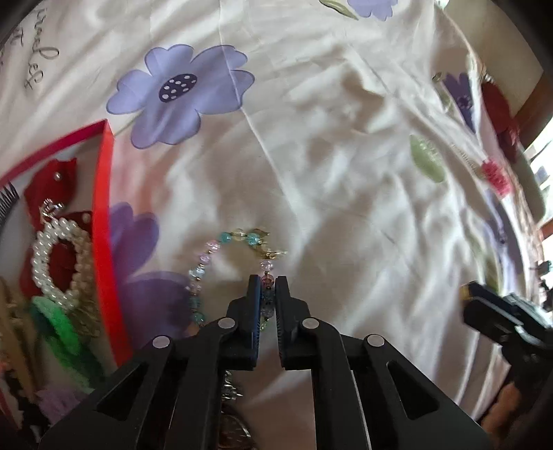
Euclidean distance pixel (155, 345) to pixel (202, 66) (cm) = 25.9
point-to-point distance pixel (387, 93)–pixel (134, 248) (cm) = 37.1
point-to-point distance pixel (403, 275)–pixel (401, 126) (cm) = 17.9
